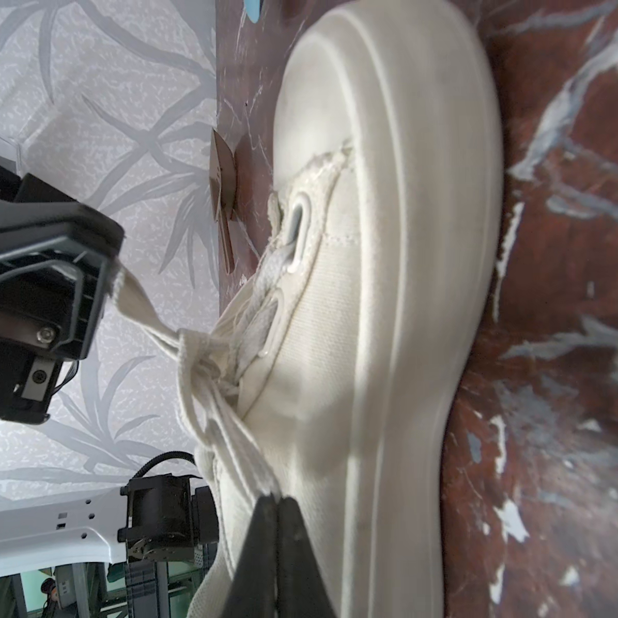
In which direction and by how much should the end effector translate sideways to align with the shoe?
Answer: right by 0.6 inches
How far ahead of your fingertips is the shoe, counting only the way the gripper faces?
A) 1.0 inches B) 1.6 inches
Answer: A
